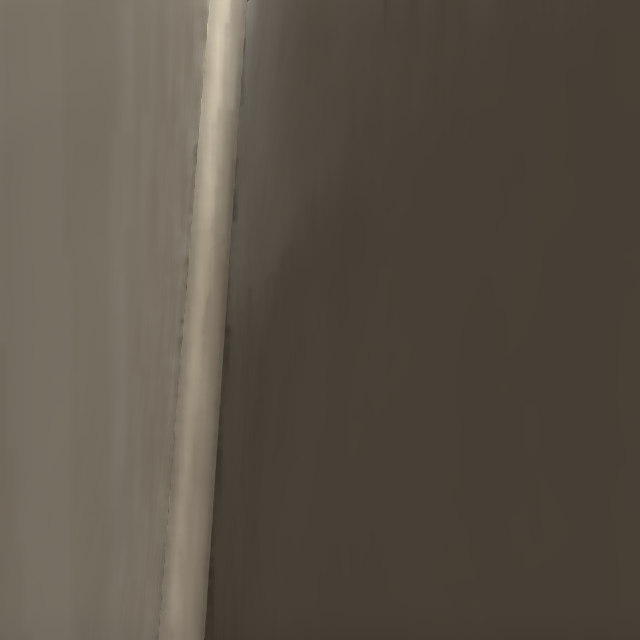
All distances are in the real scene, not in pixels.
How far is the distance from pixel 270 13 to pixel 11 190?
0.955 m

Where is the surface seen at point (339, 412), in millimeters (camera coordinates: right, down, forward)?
(12, 56, 305)

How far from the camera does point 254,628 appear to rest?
55.6 cm

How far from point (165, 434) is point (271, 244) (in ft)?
1.187

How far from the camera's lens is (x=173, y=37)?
0.383m

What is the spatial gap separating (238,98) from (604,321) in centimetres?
169.5

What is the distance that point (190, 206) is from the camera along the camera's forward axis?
49.58 inches

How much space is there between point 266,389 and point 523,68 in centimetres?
49.4

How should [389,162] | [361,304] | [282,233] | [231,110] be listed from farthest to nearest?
1. [231,110]
2. [282,233]
3. [361,304]
4. [389,162]

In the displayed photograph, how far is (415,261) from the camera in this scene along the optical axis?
21.4 centimetres

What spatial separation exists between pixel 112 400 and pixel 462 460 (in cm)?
14.5

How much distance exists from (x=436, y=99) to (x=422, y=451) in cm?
14.1

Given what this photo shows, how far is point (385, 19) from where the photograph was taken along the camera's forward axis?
276 mm

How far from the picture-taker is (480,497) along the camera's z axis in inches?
6.09

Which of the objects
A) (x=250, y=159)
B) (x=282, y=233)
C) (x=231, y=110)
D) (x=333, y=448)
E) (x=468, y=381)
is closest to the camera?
(x=468, y=381)

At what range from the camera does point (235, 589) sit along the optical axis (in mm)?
756

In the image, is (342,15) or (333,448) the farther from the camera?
(342,15)

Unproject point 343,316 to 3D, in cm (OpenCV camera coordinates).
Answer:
(1.4, -0.2, 31.2)

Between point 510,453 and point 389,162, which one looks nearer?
point 510,453

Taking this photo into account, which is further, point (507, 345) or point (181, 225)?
point (181, 225)

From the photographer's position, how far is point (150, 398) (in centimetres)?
42.9

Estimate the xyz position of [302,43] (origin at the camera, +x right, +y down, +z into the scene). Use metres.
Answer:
(-0.019, -0.292, 0.536)

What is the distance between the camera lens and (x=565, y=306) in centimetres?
12.5
